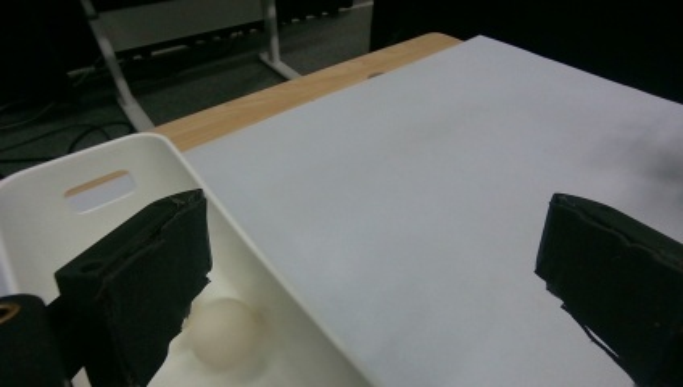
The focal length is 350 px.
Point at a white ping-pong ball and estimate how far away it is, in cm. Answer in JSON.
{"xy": [221, 323], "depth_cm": 22.5}
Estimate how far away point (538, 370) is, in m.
0.226
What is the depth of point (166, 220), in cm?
7.4
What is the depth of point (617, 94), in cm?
51.2
